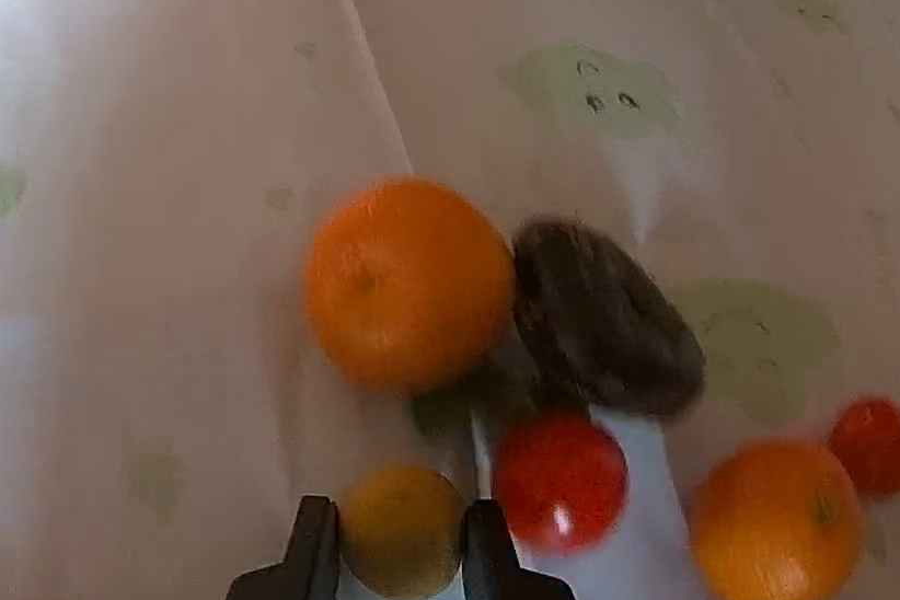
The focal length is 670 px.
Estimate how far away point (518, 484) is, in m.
0.12
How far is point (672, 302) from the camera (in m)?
0.17
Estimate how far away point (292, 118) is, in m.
0.17
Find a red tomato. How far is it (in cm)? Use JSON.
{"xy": [556, 469], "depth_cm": 11.9}
